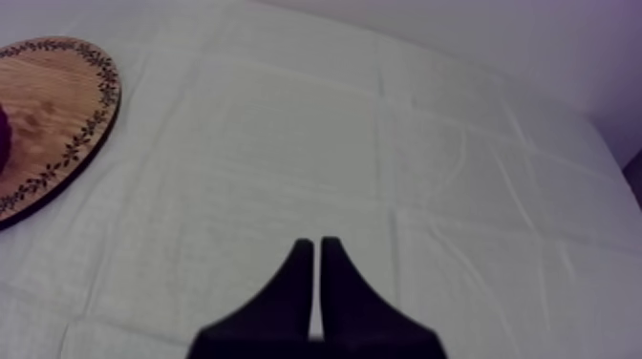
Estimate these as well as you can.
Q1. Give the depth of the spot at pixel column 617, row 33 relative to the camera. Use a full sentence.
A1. From the lens, the spot at pixel column 617, row 33 is about 55.1 centimeters away.

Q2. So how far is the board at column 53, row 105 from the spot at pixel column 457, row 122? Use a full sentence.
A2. As the crow flies, the board at column 53, row 105 to the spot at pixel column 457, row 122 is 50.6 centimeters.

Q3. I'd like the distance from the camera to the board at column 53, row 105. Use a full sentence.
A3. The distance between the lens and the board at column 53, row 105 is 32.2 centimeters.

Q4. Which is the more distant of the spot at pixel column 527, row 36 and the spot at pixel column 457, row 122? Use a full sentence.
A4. Of the spot at pixel column 527, row 36 and the spot at pixel column 457, row 122, the camera is farther from the spot at pixel column 527, row 36.

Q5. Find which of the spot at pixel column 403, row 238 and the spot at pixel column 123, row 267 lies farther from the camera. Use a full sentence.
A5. Checking the spot at pixel column 403, row 238 against the spot at pixel column 123, row 267, the farther from the camera turns out to be the spot at pixel column 403, row 238.

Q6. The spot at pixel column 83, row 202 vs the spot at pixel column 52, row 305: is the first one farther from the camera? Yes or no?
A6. Yes

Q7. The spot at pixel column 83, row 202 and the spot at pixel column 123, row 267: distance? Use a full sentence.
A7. Between the spot at pixel column 83, row 202 and the spot at pixel column 123, row 267, the distance is 7.8 centimeters.

